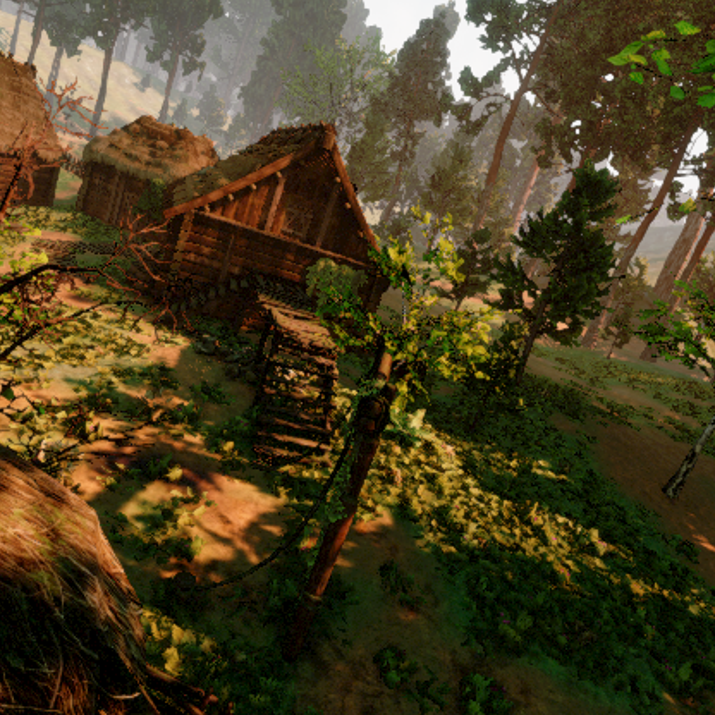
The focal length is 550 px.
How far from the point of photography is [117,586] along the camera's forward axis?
2184 mm

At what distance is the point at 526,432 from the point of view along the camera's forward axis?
17.7 meters

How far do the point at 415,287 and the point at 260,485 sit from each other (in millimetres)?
35743

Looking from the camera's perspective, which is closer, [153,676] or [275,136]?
[153,676]

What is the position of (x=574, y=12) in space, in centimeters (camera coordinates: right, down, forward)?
(1690, -2682, 4164)

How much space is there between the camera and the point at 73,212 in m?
31.1

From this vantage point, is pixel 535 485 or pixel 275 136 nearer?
pixel 535 485

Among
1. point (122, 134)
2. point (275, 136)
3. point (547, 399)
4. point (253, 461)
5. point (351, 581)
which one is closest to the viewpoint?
point (351, 581)

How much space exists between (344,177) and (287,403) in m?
10.2

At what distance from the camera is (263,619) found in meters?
7.83

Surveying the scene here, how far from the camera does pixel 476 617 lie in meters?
9.05

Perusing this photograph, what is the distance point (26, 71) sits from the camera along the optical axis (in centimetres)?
3325

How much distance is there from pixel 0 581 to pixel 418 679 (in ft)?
24.4

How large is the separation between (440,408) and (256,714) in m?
11.6

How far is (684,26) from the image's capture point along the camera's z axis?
192 inches

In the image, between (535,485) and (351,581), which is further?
(535,485)

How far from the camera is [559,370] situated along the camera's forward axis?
3267 centimetres

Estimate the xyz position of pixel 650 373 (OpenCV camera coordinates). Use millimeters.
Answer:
(18328, 961, 34375)

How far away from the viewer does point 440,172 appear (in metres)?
53.2

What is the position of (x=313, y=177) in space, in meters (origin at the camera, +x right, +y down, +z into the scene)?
(-1.65, -6.81, 20.50)

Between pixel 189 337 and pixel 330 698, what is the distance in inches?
480

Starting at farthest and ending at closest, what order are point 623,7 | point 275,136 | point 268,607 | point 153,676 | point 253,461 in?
point 623,7, point 275,136, point 253,461, point 268,607, point 153,676

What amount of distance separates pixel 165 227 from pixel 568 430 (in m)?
22.6
